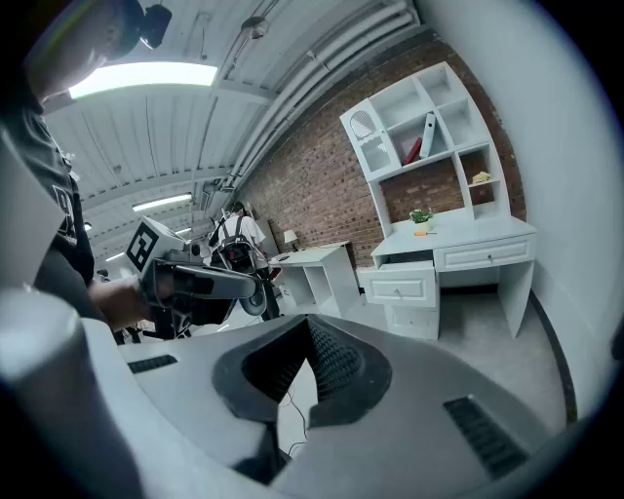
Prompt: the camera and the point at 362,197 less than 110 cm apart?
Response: No

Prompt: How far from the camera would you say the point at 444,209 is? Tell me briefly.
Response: 102 cm or so.

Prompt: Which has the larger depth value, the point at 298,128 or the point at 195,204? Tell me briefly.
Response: The point at 195,204 is deeper.

